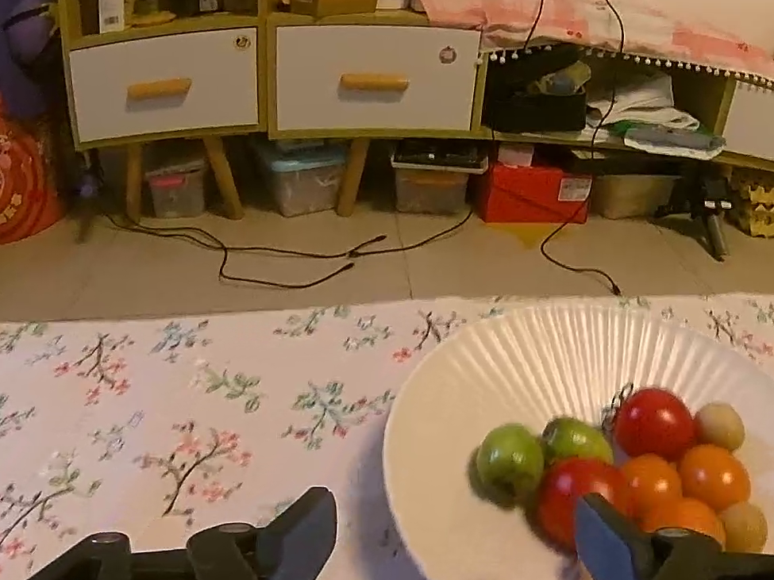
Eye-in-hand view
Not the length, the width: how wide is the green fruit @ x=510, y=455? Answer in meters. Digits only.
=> 0.03
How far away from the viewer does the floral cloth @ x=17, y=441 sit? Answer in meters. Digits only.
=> 0.25
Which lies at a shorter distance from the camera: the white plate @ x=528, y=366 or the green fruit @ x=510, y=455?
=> green fruit
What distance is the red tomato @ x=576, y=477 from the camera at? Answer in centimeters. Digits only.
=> 22
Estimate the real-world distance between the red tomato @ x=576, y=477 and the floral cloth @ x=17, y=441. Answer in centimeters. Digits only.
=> 28
